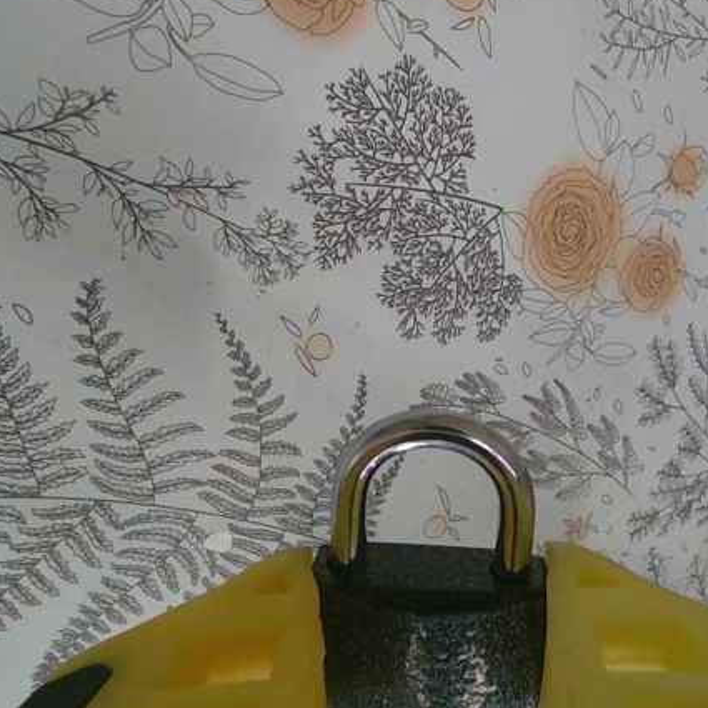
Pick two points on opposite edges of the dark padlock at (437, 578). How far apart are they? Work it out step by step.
Actual span ≈ 2.9 cm
Edge pixels: (317, 578), (545, 578)
Span in the image = 545 - 317 = 228 px
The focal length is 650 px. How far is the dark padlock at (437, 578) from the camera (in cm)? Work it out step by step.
Distance from the camera = focal length * actual span / span in the image = 650 * 2.9 / 228 = 8.3 cm
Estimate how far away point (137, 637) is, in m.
0.07
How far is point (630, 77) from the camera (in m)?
0.21
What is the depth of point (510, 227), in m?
0.20
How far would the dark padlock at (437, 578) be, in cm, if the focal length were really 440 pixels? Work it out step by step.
Distance from the camera = focal length * actual span / span in the image = 440 * 2.9 / 228 = 5.6 cm
